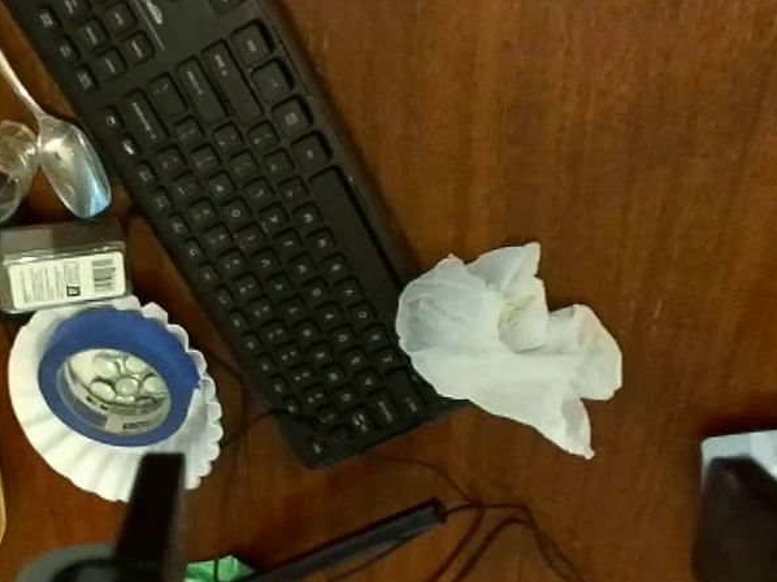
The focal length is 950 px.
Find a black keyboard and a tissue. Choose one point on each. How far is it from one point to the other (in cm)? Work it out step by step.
Black keyboard: at (230, 182), depth ~ 58.4 cm
Tissue: at (508, 338), depth ~ 61.3 cm
Offset in the image plane ~ 20.1 cm
Depth offset = 61.3 - 58.4 = 2.9 cm
Distance = sqrt(offset in the image plane**2 + depth offset**2) = sqrt(20.1**2 + 2.9**2) = 20.3 cm
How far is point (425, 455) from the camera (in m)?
0.711
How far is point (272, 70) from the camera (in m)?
0.548
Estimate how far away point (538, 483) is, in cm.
71.1
